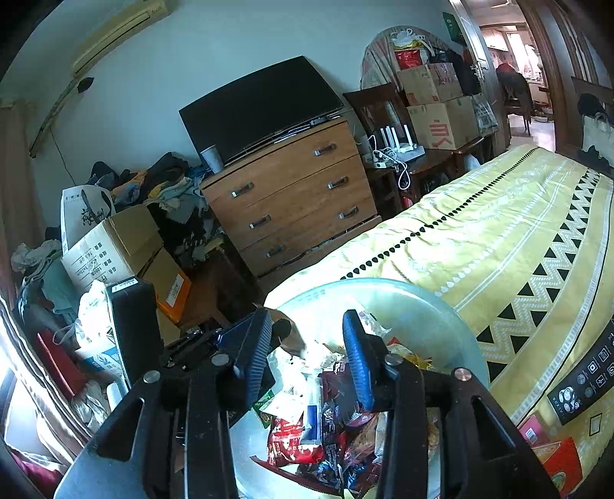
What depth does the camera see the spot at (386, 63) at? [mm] 1189 mm
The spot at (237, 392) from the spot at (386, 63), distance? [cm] 190.8 cm
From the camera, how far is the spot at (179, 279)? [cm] 91.0 cm
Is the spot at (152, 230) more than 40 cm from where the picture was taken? yes
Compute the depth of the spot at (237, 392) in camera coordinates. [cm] 6.7 cm
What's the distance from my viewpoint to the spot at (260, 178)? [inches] 39.6 in
